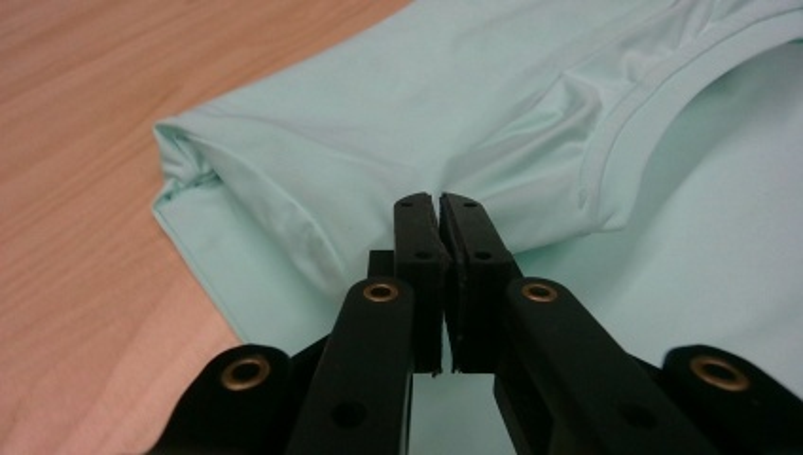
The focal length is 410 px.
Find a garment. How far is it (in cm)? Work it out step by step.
Pixel: (506, 103)
Endpoints: (167, 181), (794, 181)
Apparent size = 794 - 167 = 627 px
Real size ~ 28.3 cm
Distance from the camera = focal length * real size / apparent size = 410 * 28.3 / 627 = 18.5 cm
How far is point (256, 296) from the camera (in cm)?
14.7
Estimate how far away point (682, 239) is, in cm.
17.6
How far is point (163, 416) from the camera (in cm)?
13.3
